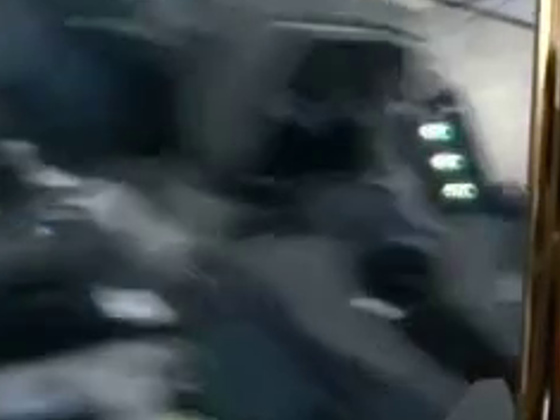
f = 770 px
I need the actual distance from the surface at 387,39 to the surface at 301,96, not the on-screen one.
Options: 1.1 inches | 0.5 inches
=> 1.1 inches
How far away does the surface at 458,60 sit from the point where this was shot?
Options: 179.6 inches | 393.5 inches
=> 179.6 inches
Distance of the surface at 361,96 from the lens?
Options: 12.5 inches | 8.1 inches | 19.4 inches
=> 8.1 inches
